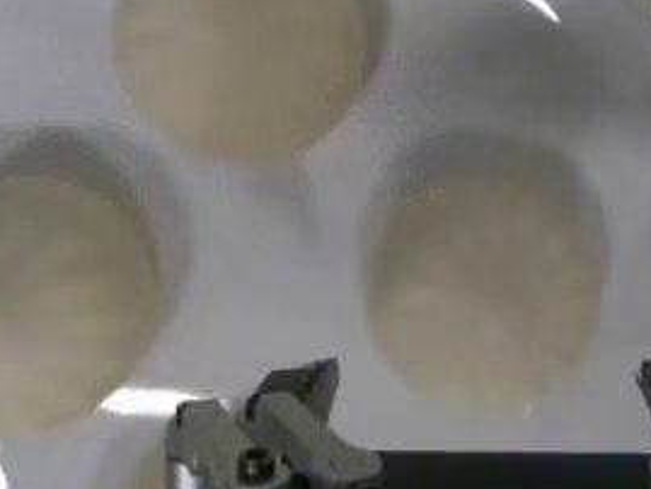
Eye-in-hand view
I'd like the distance from the camera to point (30, 163). I need it in mm. -> roughly 284mm
How far from the camera would you say point (47, 10) is, in mm? -> roughly 273mm
Please compute the straight-line distance between point (131, 250) and point (519, 107). I need it in mm. -> roughly 138mm
Checking: how far is point (131, 250) from my camera right now, in mm? -> roughly 266mm
Where along the depth axis is point (417, 390), counting from the camera, in mm? -> roughly 285mm
How far is point (514, 446) from where the picture was taken, in mm? -> roughly 286mm
